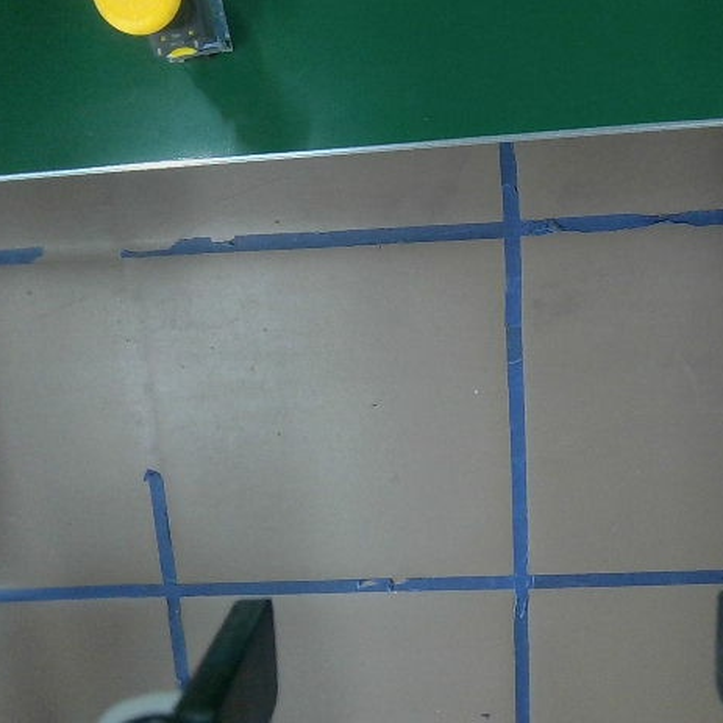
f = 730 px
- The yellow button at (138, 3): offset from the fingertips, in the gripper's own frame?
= left 0.147 m / up 0.193 m / forward 0.187 m
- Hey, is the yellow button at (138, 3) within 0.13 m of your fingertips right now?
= nope
